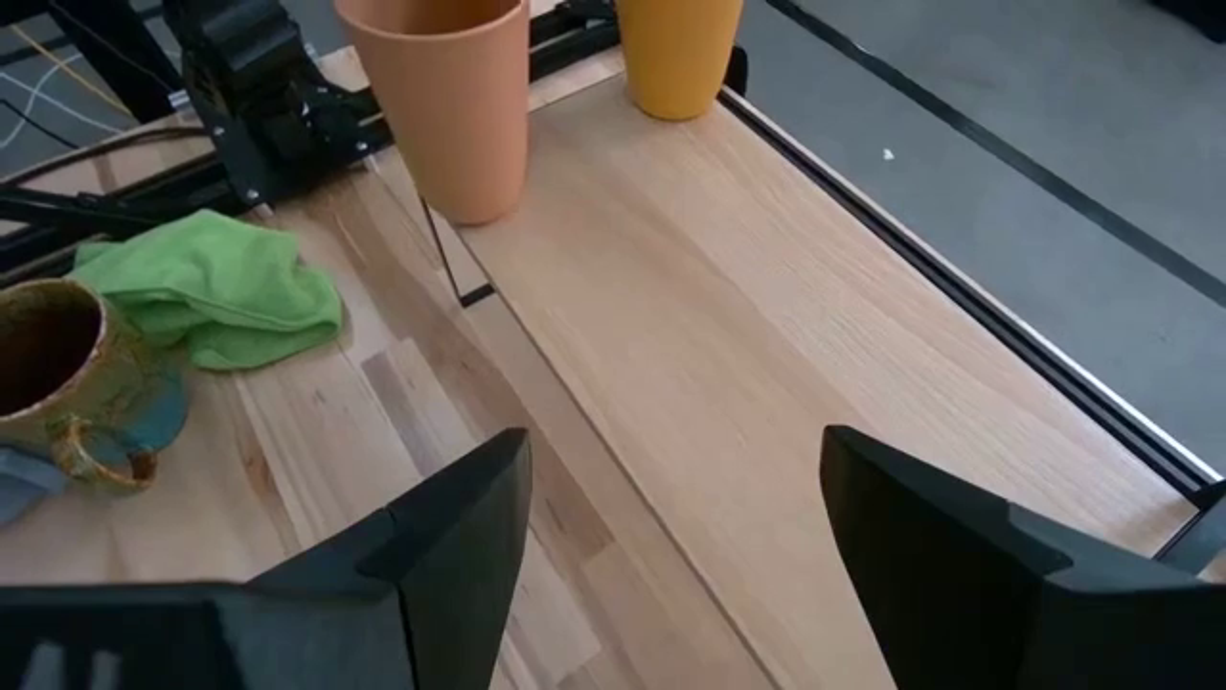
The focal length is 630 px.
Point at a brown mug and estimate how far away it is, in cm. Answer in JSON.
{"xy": [90, 390], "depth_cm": 37.7}
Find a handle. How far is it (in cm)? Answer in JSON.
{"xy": [79, 466], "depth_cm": 36.6}
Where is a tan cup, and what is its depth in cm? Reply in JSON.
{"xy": [441, 46], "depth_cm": 26.4}
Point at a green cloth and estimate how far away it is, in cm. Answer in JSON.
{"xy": [211, 286], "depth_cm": 49.8}
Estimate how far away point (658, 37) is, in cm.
37.4
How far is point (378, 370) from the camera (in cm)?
50.4
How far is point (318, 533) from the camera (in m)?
0.43
